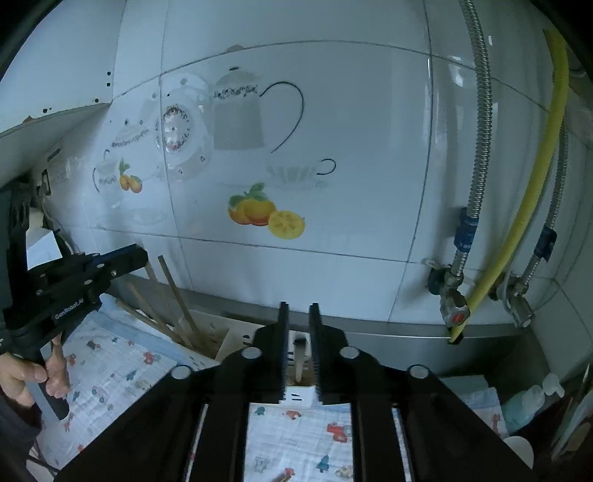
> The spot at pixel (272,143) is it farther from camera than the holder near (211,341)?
No.
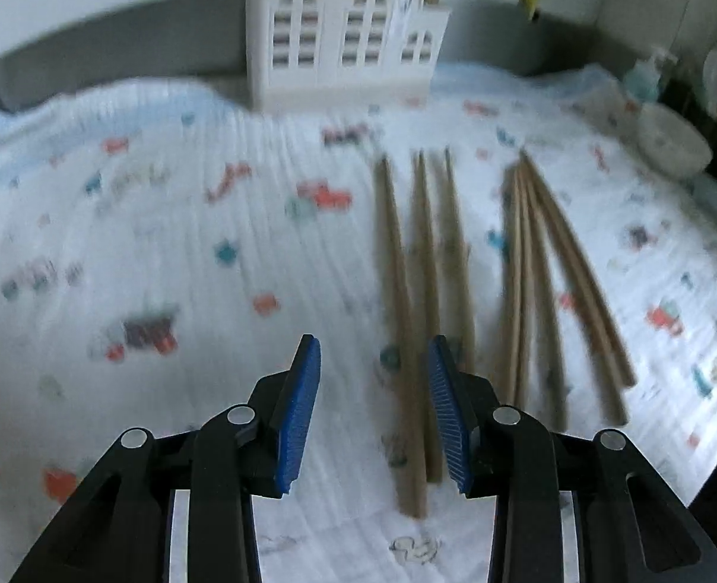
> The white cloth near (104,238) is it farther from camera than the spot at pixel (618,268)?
No.
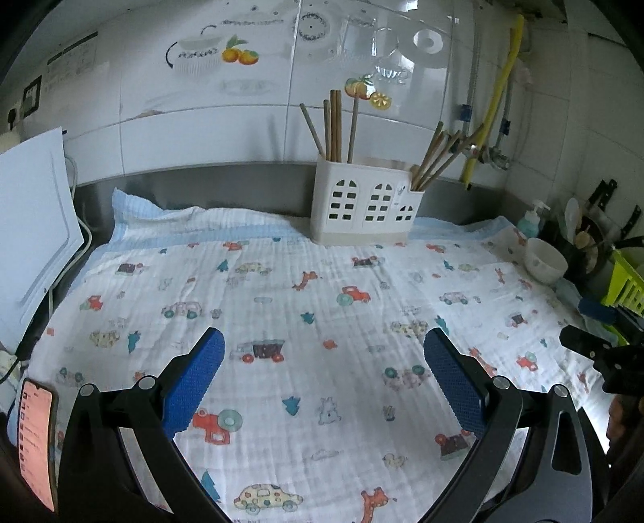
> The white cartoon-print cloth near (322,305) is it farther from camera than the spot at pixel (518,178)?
No.
